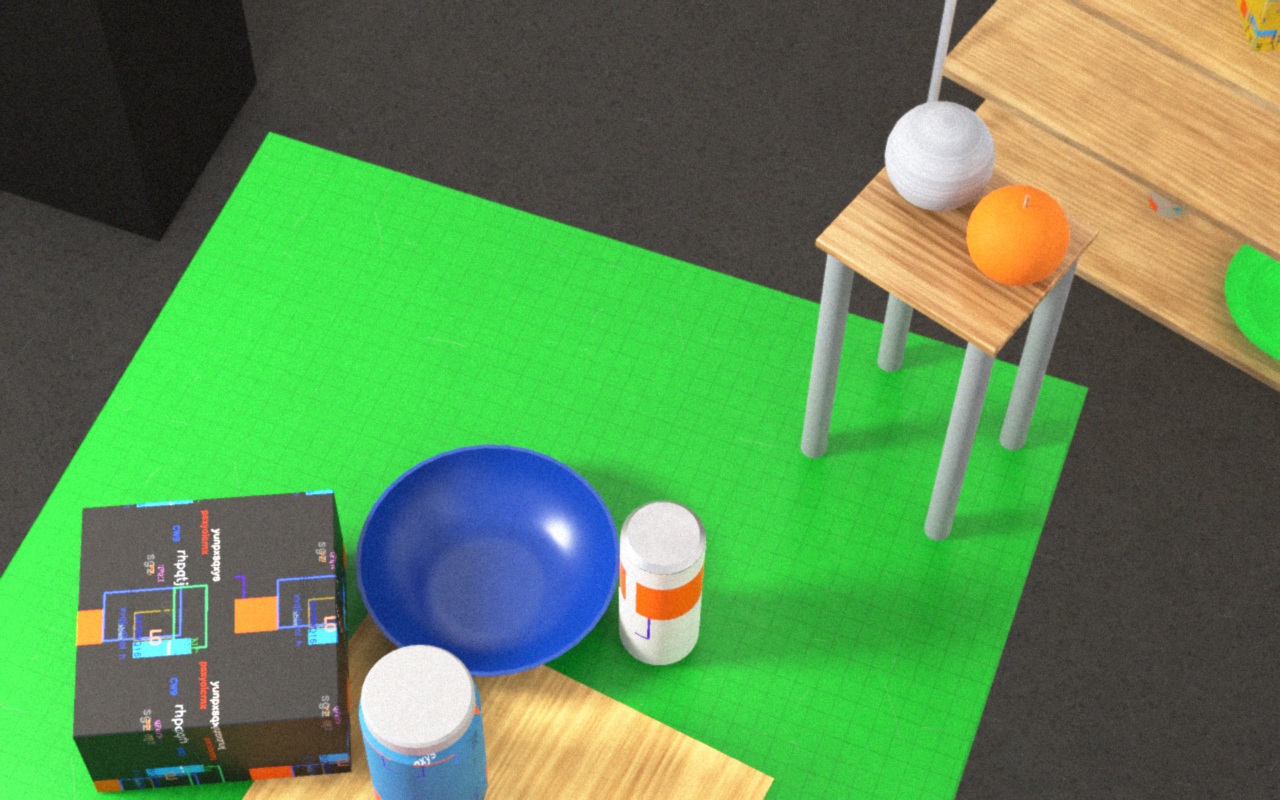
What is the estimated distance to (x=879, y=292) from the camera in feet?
9.23

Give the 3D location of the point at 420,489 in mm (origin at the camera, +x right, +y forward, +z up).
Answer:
(-149, 1571, -61)

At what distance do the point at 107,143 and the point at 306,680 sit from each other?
4.628 feet

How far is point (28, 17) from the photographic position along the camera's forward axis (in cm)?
254.5

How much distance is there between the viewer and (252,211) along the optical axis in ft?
5.69

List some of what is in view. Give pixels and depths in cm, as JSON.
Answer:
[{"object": "ball", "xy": [940, 156], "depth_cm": 138.4}, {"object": "bowl", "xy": [489, 558], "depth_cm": 157.2}]

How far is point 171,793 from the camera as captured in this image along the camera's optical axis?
4.862 feet

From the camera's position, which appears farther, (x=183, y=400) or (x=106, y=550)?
(x=183, y=400)

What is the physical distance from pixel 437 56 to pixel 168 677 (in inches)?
66.65

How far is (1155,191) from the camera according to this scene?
263.4cm

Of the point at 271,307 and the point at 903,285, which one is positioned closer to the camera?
the point at 903,285

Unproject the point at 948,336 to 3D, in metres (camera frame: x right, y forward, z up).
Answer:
(0.370, 2.780, 0.076)

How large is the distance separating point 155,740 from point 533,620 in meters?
0.27

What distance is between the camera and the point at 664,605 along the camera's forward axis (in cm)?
146.0

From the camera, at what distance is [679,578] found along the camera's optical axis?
1.43 metres

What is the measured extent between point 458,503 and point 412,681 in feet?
0.74

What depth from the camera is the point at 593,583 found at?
1.54 metres

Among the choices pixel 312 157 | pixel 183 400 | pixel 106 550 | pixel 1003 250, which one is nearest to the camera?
pixel 1003 250
